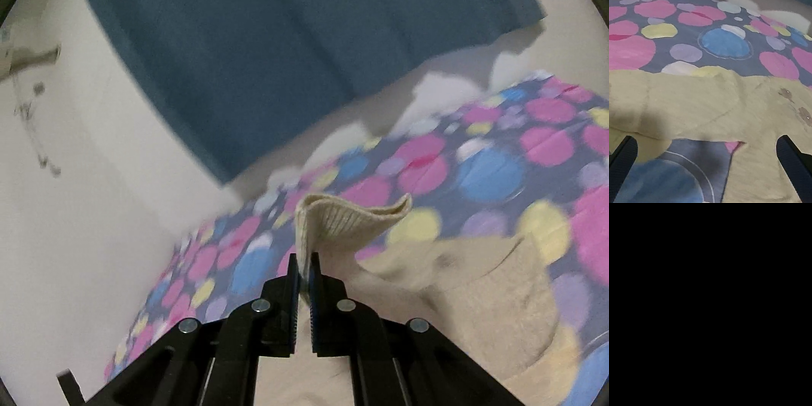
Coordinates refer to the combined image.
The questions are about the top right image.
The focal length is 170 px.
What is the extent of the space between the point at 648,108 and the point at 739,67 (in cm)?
23.6

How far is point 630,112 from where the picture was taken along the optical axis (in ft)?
0.774

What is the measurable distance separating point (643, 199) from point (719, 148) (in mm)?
127

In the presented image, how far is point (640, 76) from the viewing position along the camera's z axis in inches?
11.36

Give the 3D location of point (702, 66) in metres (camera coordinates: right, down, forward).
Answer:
(-0.018, -0.075, 0.365)

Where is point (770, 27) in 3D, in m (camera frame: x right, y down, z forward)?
(0.254, -0.305, 0.634)

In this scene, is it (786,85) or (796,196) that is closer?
(796,196)

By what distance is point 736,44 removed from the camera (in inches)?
18.40

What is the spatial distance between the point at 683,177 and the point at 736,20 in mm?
571

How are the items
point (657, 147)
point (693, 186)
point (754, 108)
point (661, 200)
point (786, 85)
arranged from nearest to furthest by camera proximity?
point (661, 200), point (693, 186), point (657, 147), point (754, 108), point (786, 85)

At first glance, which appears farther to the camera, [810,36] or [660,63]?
[810,36]

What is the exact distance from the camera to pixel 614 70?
11.00 inches

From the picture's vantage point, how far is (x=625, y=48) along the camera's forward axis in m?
0.339

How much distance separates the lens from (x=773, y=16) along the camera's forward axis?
0.721 metres

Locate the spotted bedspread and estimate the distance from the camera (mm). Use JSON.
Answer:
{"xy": [627, 47], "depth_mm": 345}

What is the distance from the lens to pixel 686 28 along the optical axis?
46.6cm

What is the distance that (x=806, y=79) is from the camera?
445 millimetres

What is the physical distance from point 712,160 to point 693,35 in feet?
1.138
